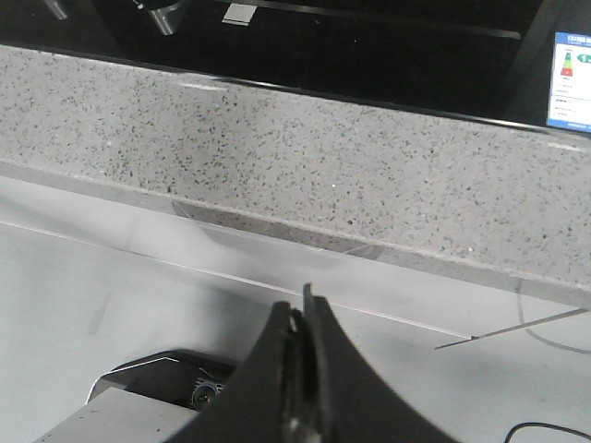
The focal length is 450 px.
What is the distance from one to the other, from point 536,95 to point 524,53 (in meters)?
0.030

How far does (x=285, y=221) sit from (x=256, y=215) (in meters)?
0.018

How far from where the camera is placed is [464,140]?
10.73 inches

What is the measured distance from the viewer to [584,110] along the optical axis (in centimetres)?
26.5

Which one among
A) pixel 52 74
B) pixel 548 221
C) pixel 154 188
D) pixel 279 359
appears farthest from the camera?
pixel 52 74

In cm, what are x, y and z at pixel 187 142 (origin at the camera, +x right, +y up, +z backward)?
(-6.7, 4.4, -29.2)

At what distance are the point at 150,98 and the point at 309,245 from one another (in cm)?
14.5

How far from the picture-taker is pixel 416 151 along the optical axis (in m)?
0.273

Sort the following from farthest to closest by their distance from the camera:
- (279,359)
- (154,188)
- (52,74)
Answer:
(52,74) → (154,188) → (279,359)

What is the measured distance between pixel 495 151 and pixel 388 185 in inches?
2.58

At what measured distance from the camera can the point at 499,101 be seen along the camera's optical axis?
0.275 m

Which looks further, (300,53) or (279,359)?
(300,53)

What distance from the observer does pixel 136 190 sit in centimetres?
28.3

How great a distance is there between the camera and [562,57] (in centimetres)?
27.7

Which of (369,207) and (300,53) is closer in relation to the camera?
(369,207)

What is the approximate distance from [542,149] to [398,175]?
0.275 feet

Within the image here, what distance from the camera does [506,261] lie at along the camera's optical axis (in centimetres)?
24.7

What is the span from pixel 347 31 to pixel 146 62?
13.8 centimetres

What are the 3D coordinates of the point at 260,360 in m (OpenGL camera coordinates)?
(-0.006, -0.027, -0.083)

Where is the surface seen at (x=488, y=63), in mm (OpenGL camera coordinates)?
(121, 91, -283)

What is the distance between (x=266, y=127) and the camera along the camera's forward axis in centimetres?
29.0

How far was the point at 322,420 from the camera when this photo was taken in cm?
7.0

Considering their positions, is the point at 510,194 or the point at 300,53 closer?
the point at 510,194
